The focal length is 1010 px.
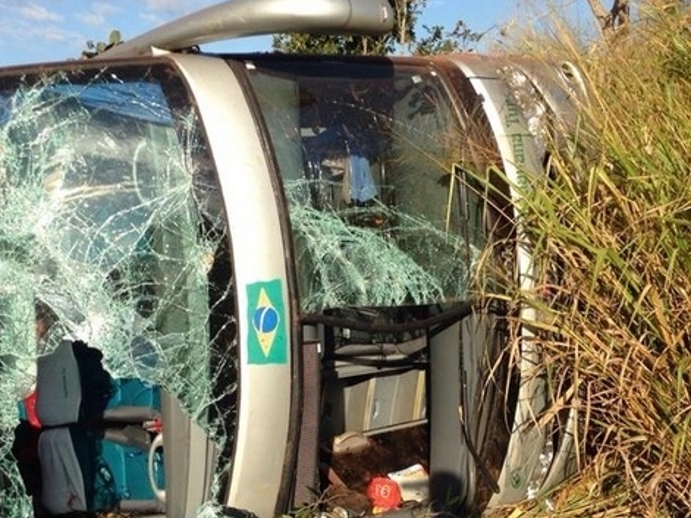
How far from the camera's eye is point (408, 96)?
11.9ft

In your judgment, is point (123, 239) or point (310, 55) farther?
point (310, 55)

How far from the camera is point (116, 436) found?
401 centimetres

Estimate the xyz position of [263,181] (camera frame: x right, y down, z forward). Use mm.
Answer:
(-259, -245, 3165)

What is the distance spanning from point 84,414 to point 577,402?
6.35 feet

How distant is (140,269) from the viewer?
312cm

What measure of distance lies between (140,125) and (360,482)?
66.5 inches

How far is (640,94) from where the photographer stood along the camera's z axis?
3454 millimetres

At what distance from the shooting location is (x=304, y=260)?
10.6 feet

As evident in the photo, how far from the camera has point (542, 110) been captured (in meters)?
3.71

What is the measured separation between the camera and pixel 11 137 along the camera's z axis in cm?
309

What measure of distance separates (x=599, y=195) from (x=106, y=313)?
1641mm

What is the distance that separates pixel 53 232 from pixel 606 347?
1784mm

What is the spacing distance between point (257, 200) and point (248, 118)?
0.96 ft

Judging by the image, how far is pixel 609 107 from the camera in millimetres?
3465

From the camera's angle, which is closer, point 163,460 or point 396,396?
point 163,460

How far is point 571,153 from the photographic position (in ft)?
11.5

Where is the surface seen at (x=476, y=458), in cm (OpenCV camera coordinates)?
(46, 70, 359)

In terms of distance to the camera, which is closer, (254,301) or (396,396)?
(254,301)

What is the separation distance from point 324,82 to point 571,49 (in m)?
0.93

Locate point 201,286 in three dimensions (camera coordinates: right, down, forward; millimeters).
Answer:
(-446, 86, 3110)
